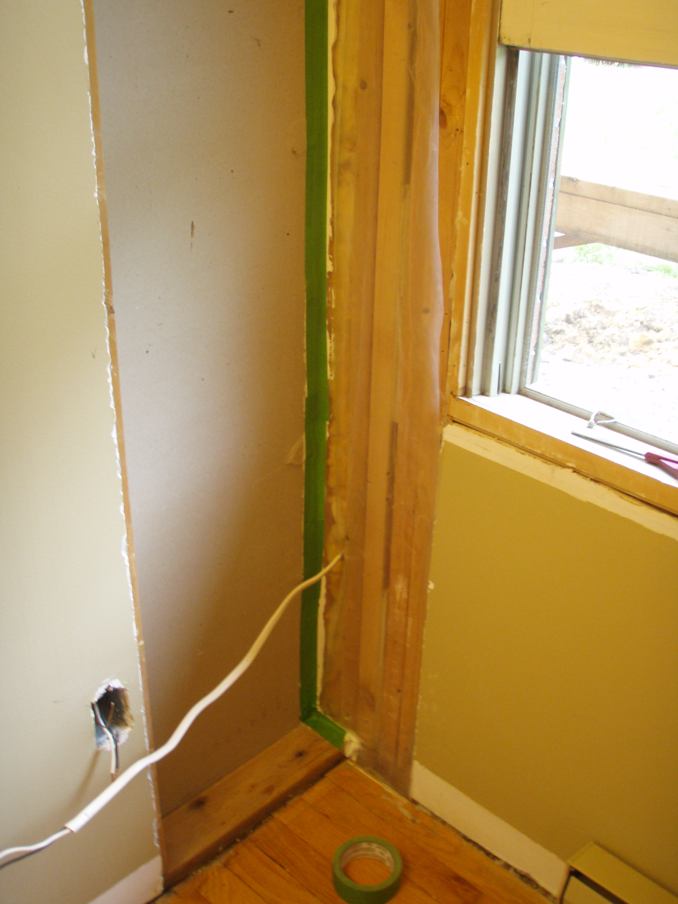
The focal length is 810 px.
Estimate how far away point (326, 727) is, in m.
2.05
